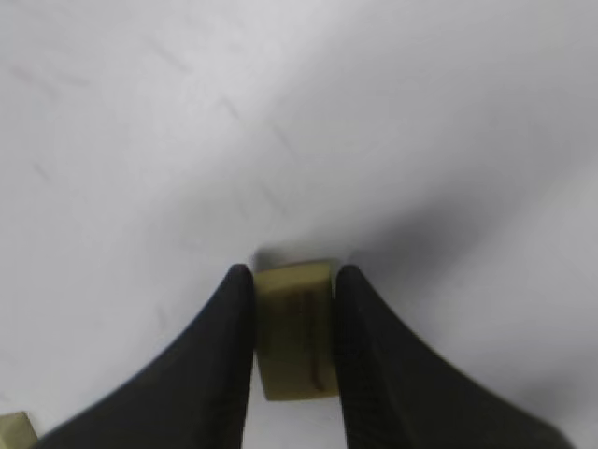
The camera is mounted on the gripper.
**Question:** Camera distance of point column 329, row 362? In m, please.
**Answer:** The camera is 0.118 metres from point column 329, row 362.

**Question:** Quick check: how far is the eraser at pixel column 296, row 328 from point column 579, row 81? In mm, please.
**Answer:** I'd say 90 millimetres.

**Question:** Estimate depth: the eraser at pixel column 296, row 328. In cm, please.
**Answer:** 11.5 centimetres or so.

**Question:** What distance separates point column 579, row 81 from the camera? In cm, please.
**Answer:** It's about 11.0 centimetres away.

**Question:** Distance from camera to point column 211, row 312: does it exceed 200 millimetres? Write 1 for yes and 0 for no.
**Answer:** 0

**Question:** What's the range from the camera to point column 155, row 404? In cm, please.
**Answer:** Somewhere near 6.4 centimetres.

